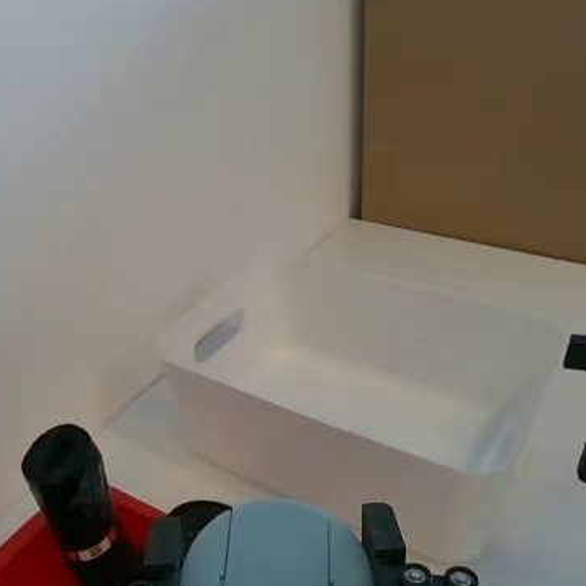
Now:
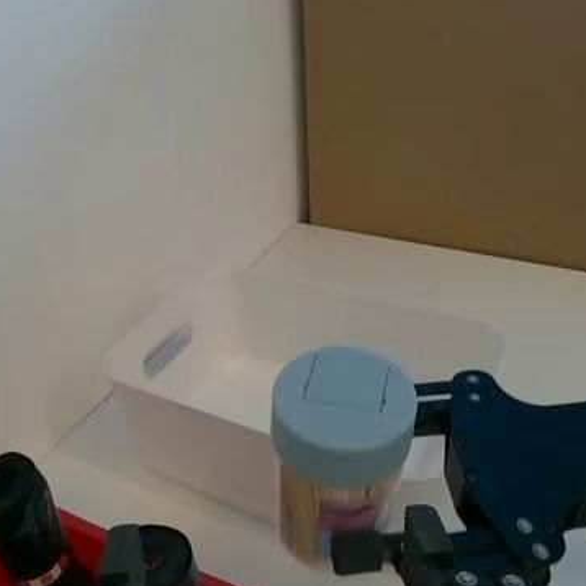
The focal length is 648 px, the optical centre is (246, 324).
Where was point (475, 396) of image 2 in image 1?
moved
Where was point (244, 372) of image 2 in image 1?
[292, 362]
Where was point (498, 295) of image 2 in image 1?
[554, 297]
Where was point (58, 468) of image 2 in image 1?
[109, 445]
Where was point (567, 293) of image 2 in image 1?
out of view
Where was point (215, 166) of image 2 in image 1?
[270, 156]
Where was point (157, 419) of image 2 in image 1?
[208, 403]
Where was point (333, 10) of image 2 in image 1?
[395, 3]
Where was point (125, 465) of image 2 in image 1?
[171, 448]
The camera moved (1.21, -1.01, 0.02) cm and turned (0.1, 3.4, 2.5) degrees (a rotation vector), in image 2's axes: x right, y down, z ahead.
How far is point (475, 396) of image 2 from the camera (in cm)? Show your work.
Match in image 1: it moved, so can't triangulate
Estimated depth ≈ 26.3 cm
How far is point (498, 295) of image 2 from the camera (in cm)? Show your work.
Match in image 1: (554, 297)
Lens distortion: small
Corrected for the turn = (554, 297) rotated by (-0.1, -3.4, -2.5) degrees = (507, 287)
Shift in x = 507 - 498 = 9 px, too small to triangulate
Estimated depth ≈ 78.2 cm
